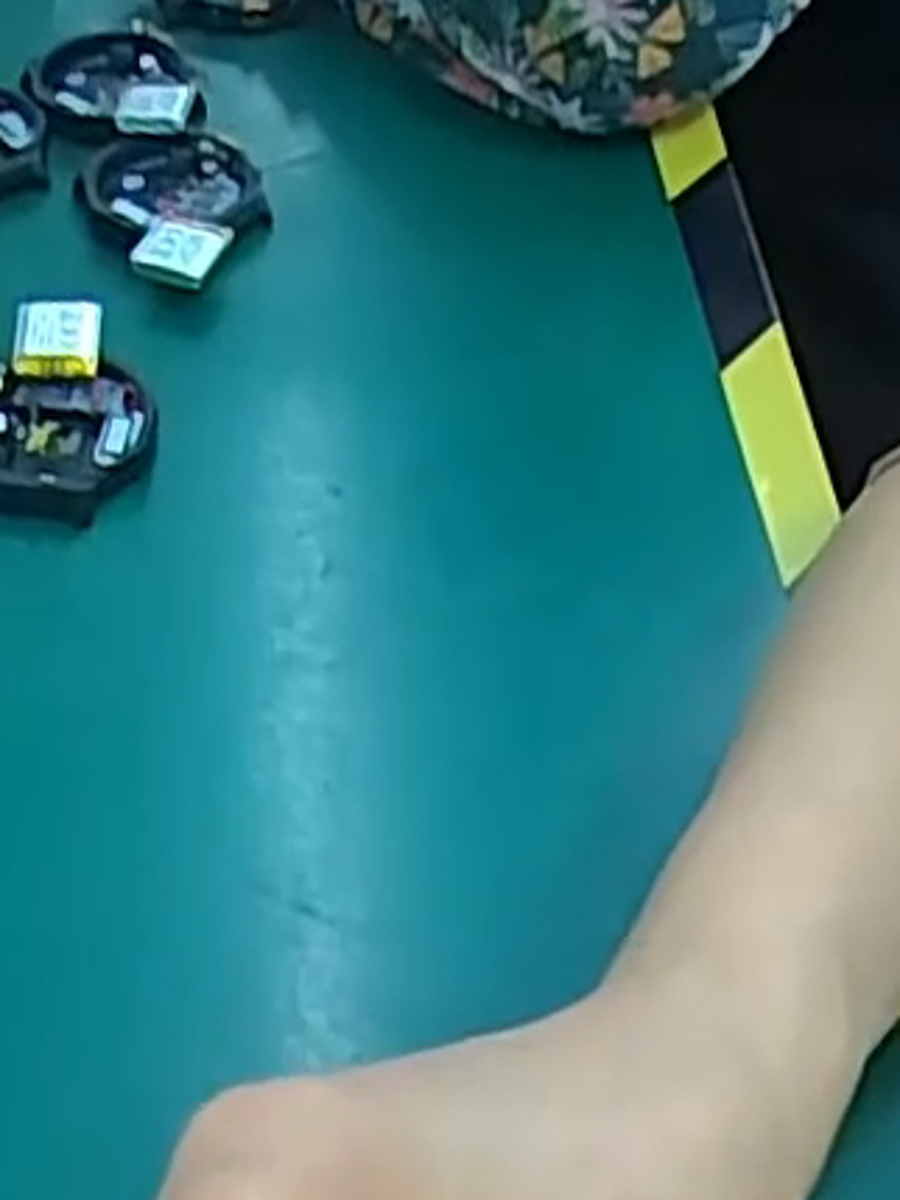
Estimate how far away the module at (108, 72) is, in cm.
50.5
